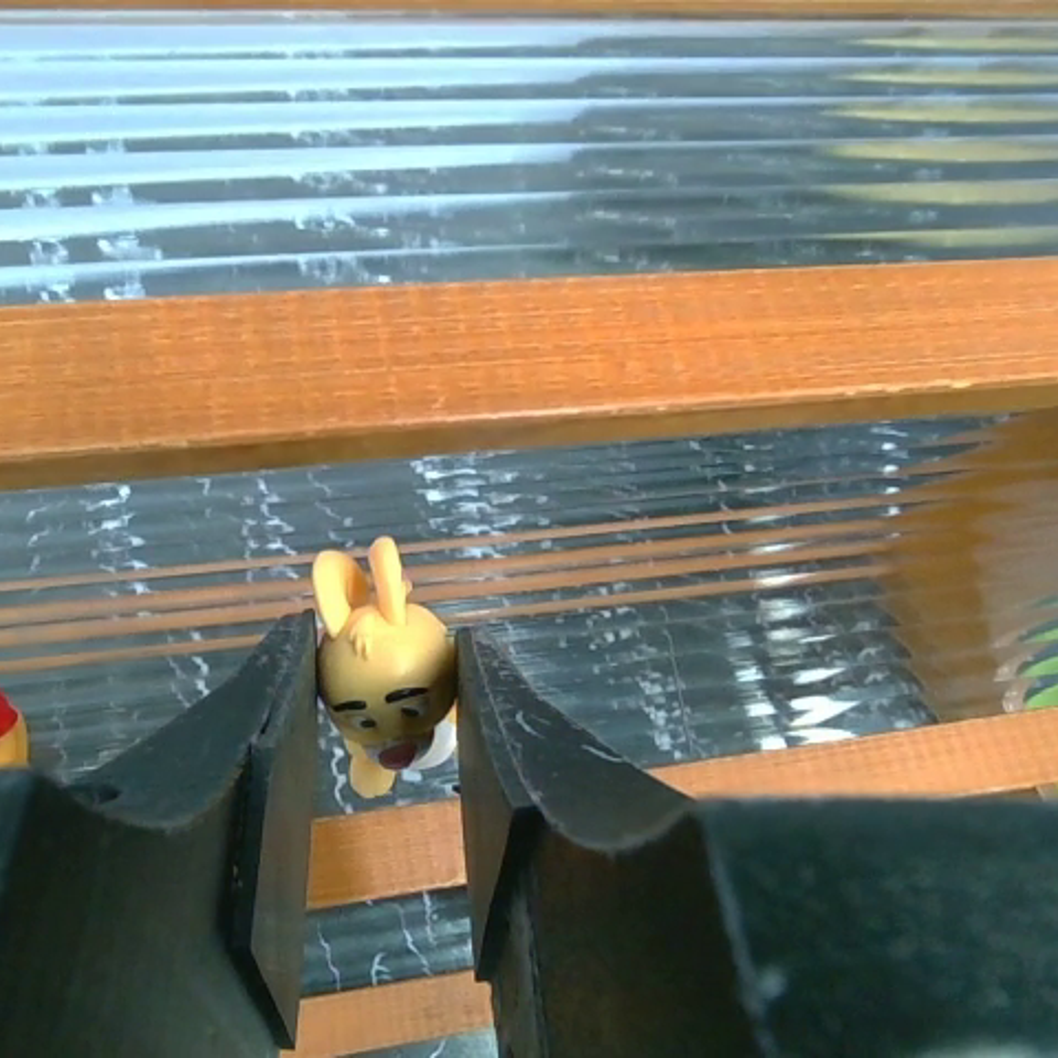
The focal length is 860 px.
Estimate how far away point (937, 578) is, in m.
0.393
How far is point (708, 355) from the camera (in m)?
0.107
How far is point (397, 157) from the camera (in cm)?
53.2
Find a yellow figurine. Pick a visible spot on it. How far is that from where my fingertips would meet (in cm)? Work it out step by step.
Where the fingertips would meet: at (393, 648), depth ≈ 14.9 cm
Yellow figurine: at (389, 651), depth ≈ 13.1 cm
Forward = object depth - fingertip depth = 13.1 - 14.9 = -1.8 cm
Right of the fingertips ≈ 0.0 cm
Down from the fingertips ≈ -0.2 cm
Total distance = √(forward² + right² + down²) = √((-1.8)² + 0.0² + (-0.2)²) = 1.8 cm
